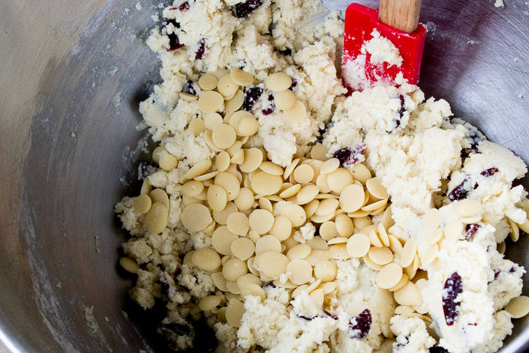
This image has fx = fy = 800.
What's the actual width across the spatula blade?
Answer:
3.6 cm
In three-dimensional space, how far apart are the spatula blade at pixel [383, 70] and the dried cranberry at pixel [451, 298]?
Answer:
11.0 cm
What is the longest dimension of the dried cranberry at pixel [451, 298]?
Answer:
2.0 cm
In terms of distance to the camera, which is greater: the dried cranberry at pixel [451, 298] or the spatula blade?
Answer:
the spatula blade
